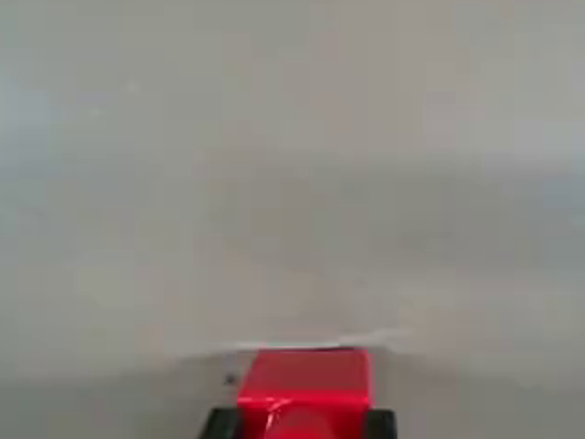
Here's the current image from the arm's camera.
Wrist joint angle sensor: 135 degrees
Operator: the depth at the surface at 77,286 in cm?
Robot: 18.6 centimetres
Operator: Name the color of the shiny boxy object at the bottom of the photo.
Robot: red
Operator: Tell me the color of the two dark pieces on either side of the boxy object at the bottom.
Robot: black
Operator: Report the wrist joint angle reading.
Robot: 135 degrees
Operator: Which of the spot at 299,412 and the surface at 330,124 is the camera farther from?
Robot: the surface at 330,124
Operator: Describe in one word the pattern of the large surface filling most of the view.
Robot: plain
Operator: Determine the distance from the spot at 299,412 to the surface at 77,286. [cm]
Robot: 7.0 centimetres
